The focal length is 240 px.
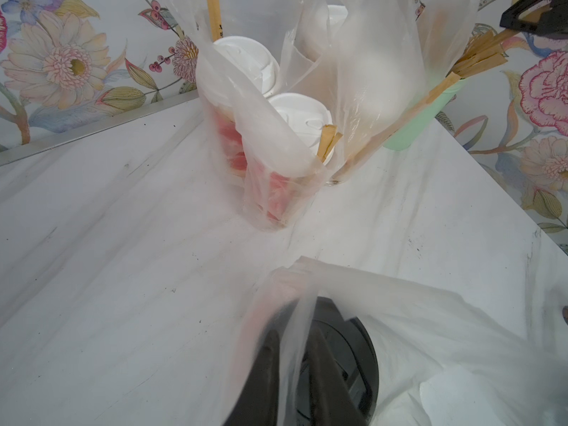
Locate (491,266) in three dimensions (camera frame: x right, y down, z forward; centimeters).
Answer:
(36.4, 8.7, 40.2)

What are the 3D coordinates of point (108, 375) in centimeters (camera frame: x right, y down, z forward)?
(-19.9, 17.3, 28.5)

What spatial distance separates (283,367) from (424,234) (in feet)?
1.204

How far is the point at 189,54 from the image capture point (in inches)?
17.12

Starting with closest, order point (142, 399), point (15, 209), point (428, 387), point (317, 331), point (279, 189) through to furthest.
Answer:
point (317, 331)
point (279, 189)
point (142, 399)
point (428, 387)
point (15, 209)

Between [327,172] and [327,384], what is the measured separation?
170mm

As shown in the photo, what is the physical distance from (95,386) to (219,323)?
0.140 metres

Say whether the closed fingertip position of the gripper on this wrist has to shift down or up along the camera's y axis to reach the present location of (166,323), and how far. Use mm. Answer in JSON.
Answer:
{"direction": "down", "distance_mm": 81}

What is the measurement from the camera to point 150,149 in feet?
1.312

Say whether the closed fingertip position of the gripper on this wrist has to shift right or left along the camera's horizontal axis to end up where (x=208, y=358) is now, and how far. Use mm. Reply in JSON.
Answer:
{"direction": "left", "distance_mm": 97}

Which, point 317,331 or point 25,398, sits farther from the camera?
point 25,398

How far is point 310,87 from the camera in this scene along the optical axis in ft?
0.793

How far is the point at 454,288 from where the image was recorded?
37.8 centimetres

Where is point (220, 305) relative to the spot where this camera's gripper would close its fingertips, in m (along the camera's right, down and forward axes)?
(-0.088, 0.067, 0.230)

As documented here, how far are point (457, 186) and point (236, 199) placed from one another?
42.7 cm

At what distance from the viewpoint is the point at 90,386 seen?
0.280m

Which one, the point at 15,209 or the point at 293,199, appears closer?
the point at 293,199

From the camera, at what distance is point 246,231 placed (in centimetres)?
36.9

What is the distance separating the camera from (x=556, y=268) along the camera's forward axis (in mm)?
418

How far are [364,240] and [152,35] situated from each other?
0.458 metres

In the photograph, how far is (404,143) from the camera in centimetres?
44.9

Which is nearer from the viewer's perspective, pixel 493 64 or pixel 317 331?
pixel 317 331

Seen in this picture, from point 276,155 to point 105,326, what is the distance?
0.289 meters

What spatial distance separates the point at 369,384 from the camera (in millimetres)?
156

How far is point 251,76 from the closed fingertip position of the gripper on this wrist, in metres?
0.231

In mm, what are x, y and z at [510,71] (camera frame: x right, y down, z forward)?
(437, -255, 432)

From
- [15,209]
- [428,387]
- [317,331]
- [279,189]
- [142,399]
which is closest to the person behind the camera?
[317,331]
